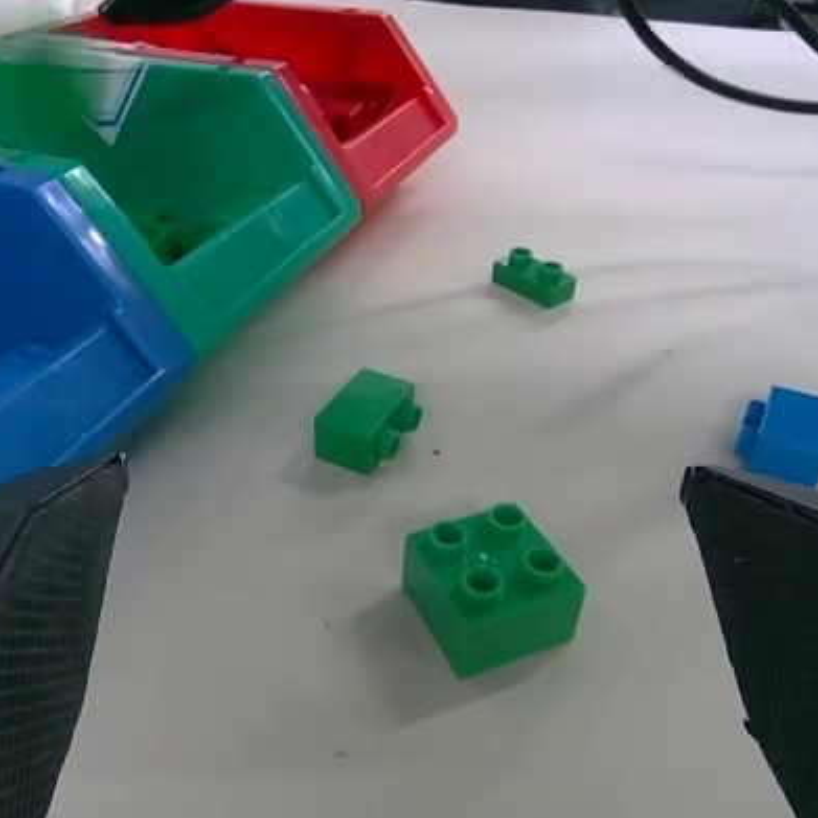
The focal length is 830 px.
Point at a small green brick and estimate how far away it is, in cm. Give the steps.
Position in the image: (547, 285)
Endpoints: (499, 260), (572, 295)
Apparent span = √((572 - 499)² + (295 - 260)²) = 81 px
True span ≈ 3.3 cm
Depth = focal length · true span / apparent span = 830 · 3.3 / 81 = 33.8 cm
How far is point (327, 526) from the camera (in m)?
0.229
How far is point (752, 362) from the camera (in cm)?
28.5
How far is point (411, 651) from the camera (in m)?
0.195
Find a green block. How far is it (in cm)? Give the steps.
Position in the image: (496, 595)
Endpoints: (419, 612), (563, 561)
Apparent span = √((563 - 419)² + (612 - 561)²) = 153 px
True span ≈ 3.6 cm
Depth = focal length · true span / apparent span = 830 · 3.6 / 153 = 19.5 cm
